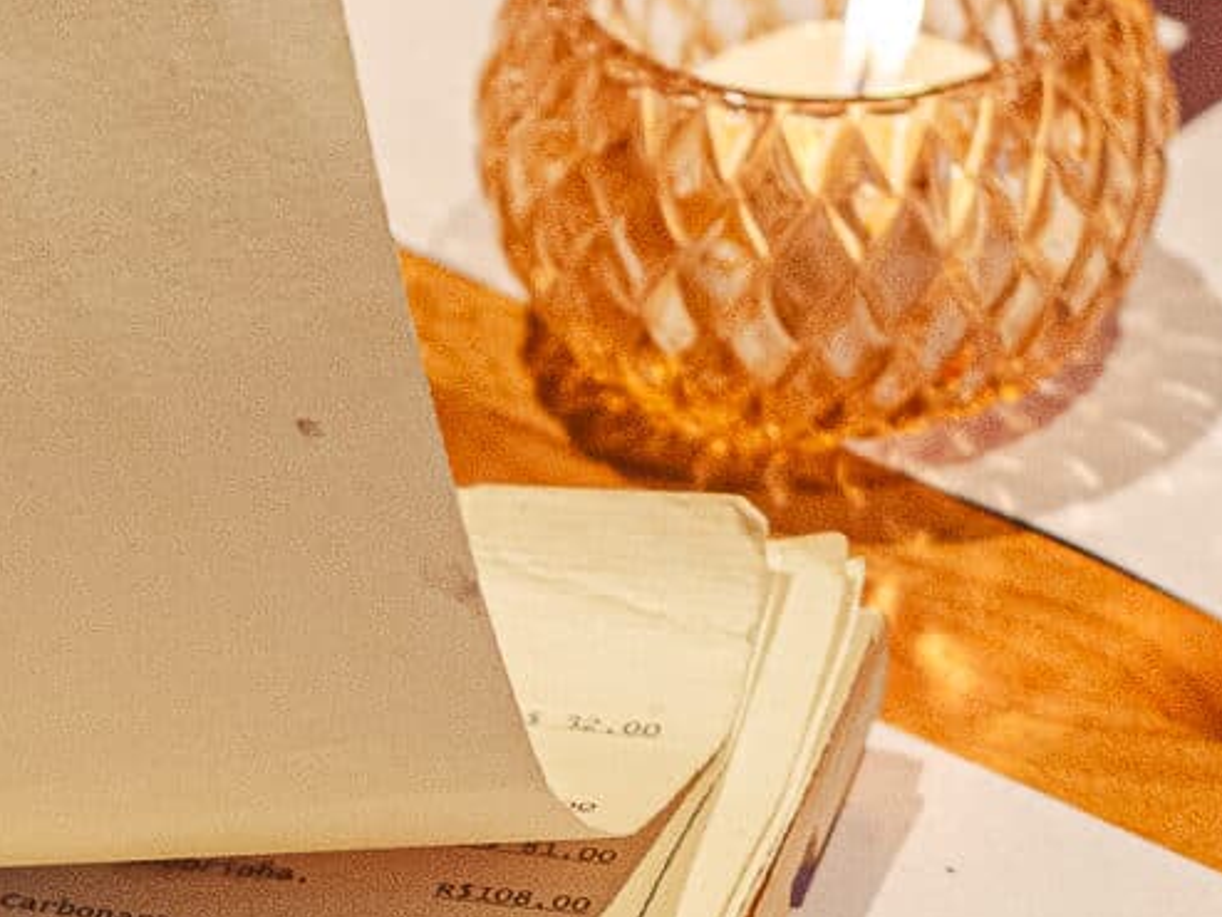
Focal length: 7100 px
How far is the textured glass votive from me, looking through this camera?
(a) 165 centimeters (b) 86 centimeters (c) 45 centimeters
(b)
